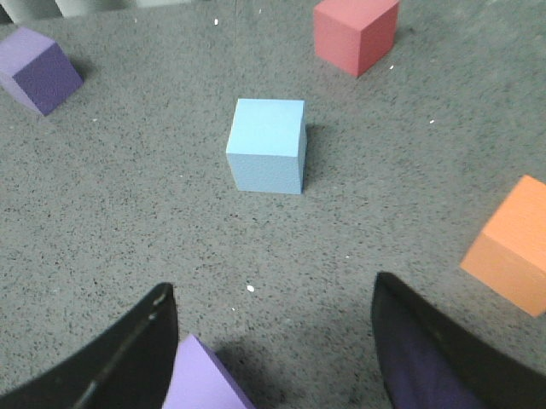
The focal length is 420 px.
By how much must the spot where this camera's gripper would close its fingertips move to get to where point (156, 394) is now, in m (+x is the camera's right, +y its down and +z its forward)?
(-0.029, 0.014, -0.020)

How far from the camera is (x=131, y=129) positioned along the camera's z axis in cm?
44.7

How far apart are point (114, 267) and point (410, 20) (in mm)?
415

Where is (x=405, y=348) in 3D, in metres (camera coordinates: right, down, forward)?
(0.029, 0.033, 0.091)

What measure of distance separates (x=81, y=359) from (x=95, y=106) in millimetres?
444

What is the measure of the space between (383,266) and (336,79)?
215 millimetres

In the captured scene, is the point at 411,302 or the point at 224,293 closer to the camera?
the point at 411,302

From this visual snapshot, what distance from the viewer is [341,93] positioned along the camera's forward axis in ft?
1.45

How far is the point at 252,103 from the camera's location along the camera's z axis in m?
0.37

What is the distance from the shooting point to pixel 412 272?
331 mm

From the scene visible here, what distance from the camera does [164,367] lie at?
102 millimetres

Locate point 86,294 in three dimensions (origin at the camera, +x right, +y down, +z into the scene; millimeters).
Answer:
(-153, 83, 353)

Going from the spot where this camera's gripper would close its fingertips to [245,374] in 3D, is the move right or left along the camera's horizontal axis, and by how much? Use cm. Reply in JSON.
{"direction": "left", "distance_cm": 2.1}

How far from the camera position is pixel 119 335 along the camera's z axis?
87 millimetres

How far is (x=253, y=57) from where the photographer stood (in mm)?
485

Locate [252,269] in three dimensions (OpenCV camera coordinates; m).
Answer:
(-0.014, 0.062, 0.348)

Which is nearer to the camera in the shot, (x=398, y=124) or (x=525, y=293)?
(x=525, y=293)

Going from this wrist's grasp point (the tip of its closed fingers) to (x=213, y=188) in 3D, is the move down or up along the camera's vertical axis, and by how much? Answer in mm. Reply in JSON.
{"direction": "up", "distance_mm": 38}

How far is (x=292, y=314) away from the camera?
1.066 ft

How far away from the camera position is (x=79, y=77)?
19.11 inches

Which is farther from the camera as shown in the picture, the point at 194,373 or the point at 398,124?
the point at 398,124

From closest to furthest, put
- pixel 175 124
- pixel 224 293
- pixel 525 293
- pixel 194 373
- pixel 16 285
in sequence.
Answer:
1. pixel 194 373
2. pixel 525 293
3. pixel 224 293
4. pixel 16 285
5. pixel 175 124

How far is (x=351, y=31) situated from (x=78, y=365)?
1.311 feet

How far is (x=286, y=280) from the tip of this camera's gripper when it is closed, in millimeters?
227

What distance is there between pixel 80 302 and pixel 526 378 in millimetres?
351

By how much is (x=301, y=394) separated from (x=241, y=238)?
13.2 centimetres

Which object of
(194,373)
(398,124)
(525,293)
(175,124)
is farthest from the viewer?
(175,124)
